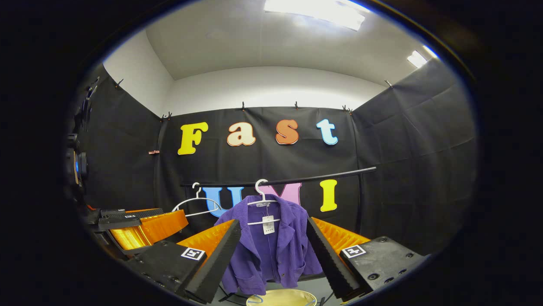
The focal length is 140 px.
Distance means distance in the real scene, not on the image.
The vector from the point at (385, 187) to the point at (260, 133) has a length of 116.6 centimeters.
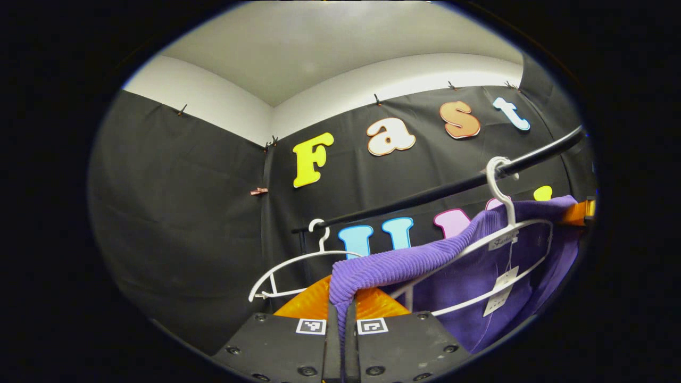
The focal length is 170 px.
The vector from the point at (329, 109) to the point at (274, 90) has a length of 82.0 centimeters.
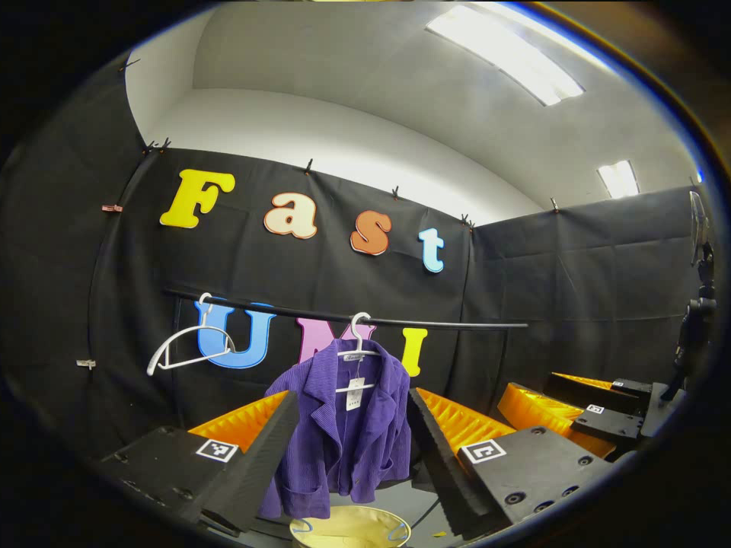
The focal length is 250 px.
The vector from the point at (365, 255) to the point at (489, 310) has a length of 62.8 centimeters.
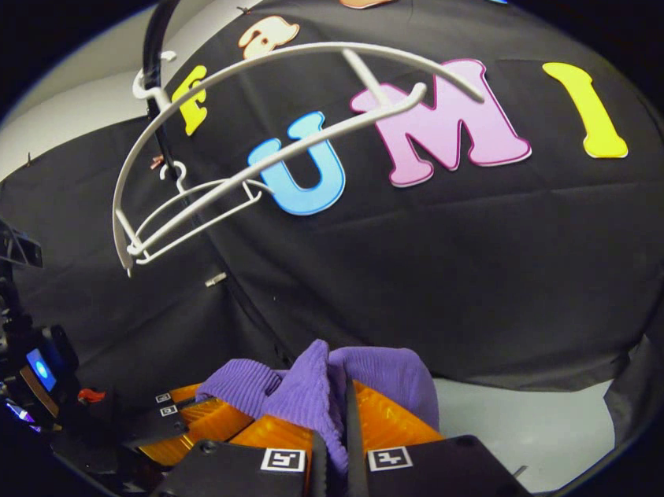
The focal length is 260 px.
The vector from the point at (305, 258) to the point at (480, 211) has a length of 53.3 centimeters.
